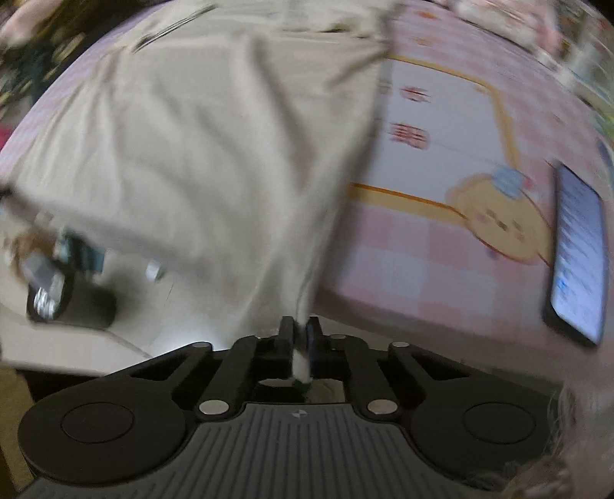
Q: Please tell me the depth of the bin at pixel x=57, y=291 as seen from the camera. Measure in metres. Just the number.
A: 0.669
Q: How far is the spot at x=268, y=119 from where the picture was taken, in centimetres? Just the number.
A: 21.8
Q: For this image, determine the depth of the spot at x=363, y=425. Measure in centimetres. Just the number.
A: 5.0
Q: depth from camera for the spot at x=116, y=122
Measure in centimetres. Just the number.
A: 25.2
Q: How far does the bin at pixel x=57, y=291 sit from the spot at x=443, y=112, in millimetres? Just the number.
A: 1035
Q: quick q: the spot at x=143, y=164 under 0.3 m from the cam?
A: yes
